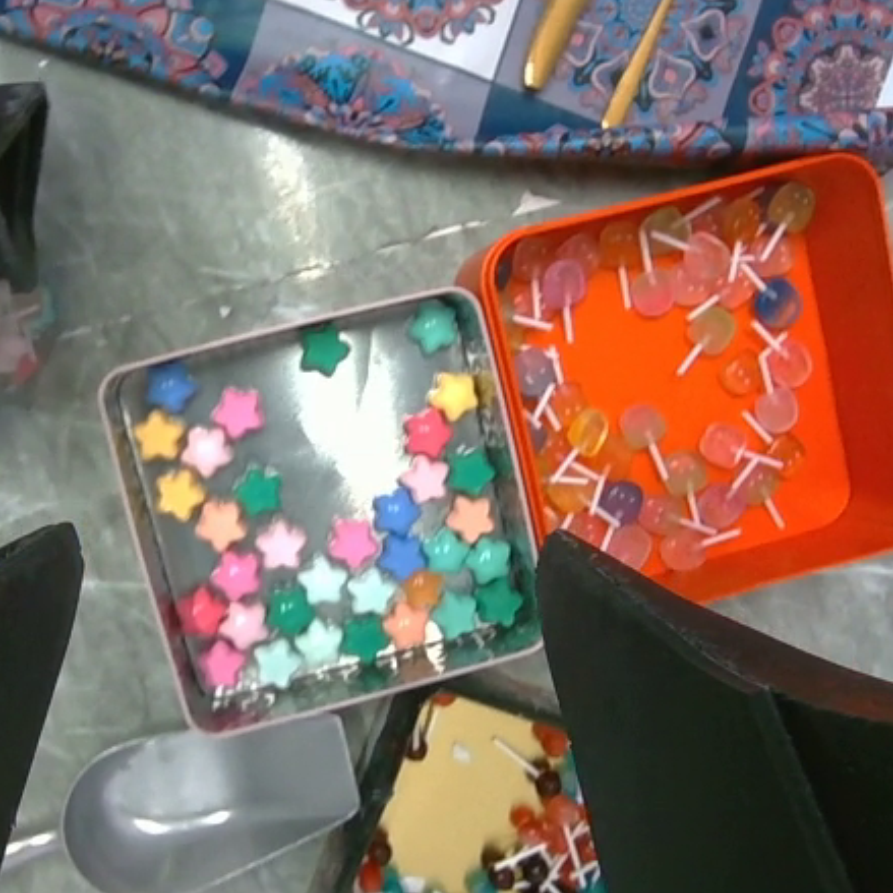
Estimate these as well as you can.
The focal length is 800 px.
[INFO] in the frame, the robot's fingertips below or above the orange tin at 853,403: below
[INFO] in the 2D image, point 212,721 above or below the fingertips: below
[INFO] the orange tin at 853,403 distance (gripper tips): 369 millimetres
